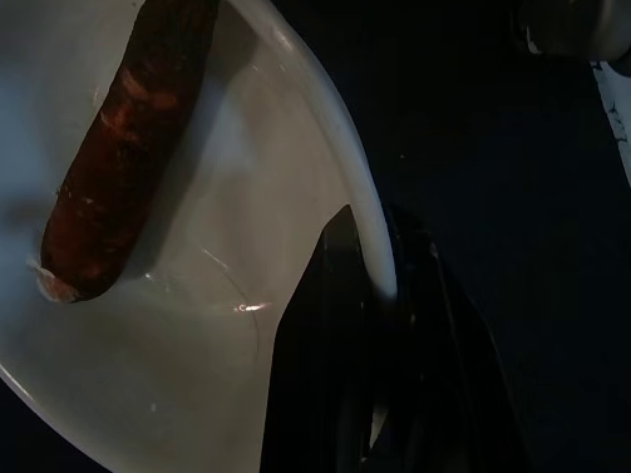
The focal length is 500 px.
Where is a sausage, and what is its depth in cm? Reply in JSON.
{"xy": [113, 178], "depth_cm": 12.6}
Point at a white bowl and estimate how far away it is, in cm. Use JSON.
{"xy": [146, 373], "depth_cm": 14.9}
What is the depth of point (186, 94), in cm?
11.6
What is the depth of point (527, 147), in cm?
39.8
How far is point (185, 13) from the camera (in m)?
0.103
